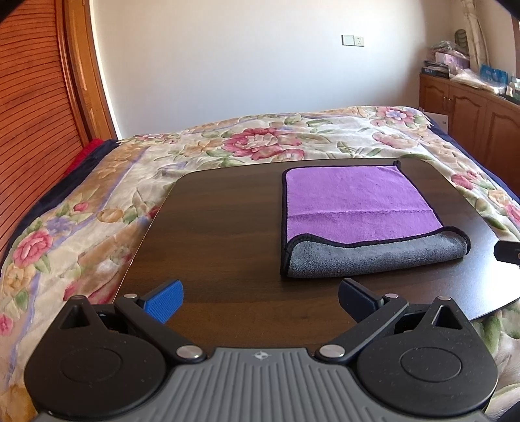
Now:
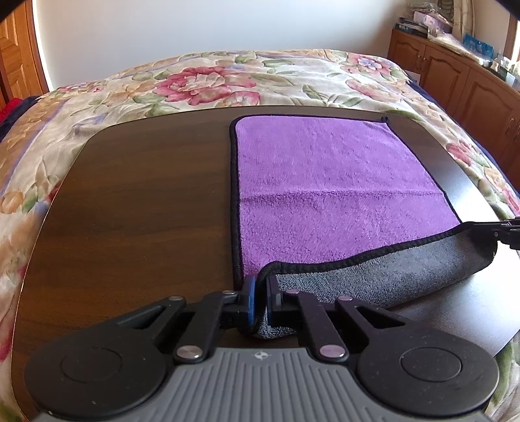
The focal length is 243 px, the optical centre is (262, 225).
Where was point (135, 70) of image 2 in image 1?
[202, 128]
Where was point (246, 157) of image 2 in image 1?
[292, 194]
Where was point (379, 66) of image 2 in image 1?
[404, 115]
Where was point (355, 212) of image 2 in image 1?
[360, 223]
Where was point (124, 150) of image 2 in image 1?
[208, 188]
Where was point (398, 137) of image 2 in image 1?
[405, 175]
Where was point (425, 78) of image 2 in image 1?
[452, 118]
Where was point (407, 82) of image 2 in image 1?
[428, 126]
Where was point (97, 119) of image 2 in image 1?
[179, 166]
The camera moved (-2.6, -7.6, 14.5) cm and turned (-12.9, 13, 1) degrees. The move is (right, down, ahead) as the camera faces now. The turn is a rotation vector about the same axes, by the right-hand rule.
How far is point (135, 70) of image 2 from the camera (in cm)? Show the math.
In image 1: (202, 128)
Lens distortion: too large to triangulate
Estimated depth ≈ 62.4 cm
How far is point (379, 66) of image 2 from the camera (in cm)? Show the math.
In image 1: (404, 115)
Lens distortion: too large to triangulate
Estimated depth ≈ 70.5 cm
